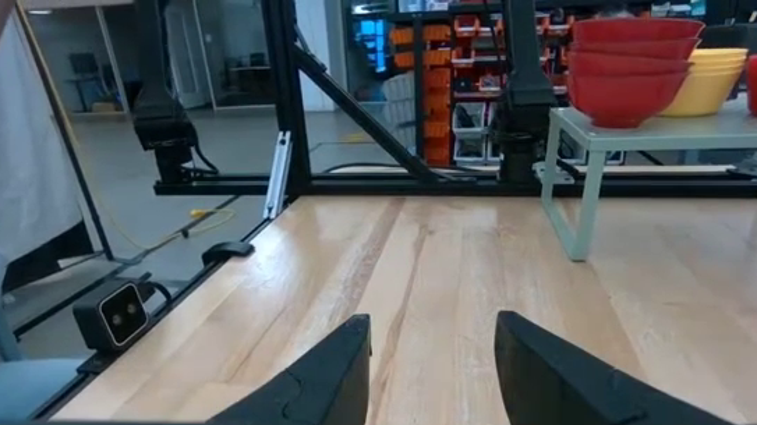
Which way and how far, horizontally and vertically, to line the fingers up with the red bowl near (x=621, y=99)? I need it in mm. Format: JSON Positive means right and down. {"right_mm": 224, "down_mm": -43}
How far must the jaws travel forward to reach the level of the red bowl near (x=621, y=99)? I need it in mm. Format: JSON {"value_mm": 376}
